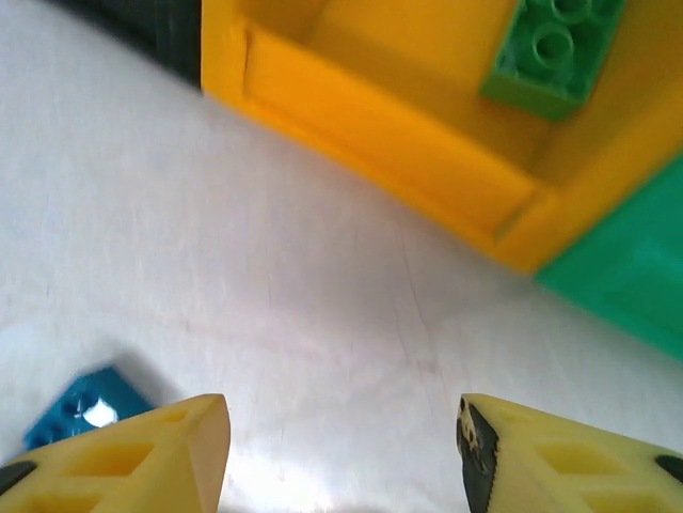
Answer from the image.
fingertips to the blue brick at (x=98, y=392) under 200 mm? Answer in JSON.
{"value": true}
